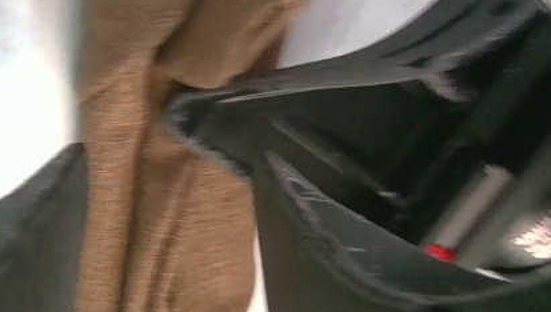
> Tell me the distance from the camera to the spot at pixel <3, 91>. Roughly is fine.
Around 150 mm.
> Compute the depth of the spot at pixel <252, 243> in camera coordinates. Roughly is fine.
Around 238 mm.
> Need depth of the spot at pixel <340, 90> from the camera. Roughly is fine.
Around 186 mm.
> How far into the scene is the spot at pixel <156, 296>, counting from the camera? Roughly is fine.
Around 214 mm.
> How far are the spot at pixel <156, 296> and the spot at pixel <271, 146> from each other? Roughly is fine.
Around 75 mm.
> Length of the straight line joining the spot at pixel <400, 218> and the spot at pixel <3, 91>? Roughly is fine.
Around 127 mm.
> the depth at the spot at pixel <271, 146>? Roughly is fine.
Around 188 mm.
